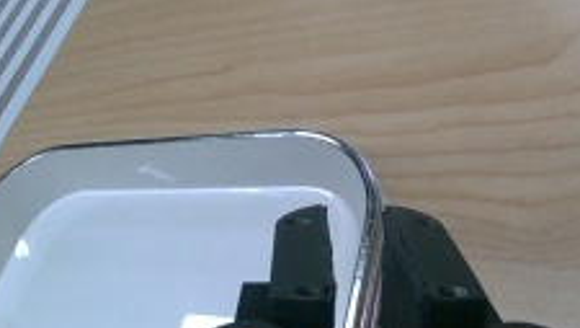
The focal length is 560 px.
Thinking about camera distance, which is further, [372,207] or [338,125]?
[338,125]

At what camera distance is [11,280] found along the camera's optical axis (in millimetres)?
212

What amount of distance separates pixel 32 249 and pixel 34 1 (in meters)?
0.217

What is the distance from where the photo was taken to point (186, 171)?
20.0 cm

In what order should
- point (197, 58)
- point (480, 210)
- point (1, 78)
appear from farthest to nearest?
point (1, 78), point (197, 58), point (480, 210)

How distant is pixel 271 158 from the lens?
18.1cm

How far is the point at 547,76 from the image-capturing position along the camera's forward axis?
17.6cm

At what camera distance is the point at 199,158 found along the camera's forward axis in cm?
19.4

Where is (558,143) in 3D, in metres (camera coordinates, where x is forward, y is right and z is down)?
(0.160, 0.077, -0.006)

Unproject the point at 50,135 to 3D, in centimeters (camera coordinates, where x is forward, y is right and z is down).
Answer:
(27.5, -11.5, -1.3)

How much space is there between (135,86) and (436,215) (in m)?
0.165

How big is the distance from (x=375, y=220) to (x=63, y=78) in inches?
8.94

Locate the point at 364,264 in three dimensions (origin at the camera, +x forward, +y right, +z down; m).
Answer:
(0.120, 0.016, 0.022)

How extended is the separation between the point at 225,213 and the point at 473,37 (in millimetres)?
105

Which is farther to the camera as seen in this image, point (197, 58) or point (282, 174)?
point (197, 58)

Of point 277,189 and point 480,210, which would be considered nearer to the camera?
point 480,210

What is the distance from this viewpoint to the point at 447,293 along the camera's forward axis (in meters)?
0.073

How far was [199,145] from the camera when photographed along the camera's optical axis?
7.48 inches

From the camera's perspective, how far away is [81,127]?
0.881 ft

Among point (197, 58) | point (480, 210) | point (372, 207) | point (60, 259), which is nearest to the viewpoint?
point (372, 207)

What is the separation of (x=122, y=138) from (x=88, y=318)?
89 millimetres

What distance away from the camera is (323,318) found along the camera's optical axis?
72 millimetres

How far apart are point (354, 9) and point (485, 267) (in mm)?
130
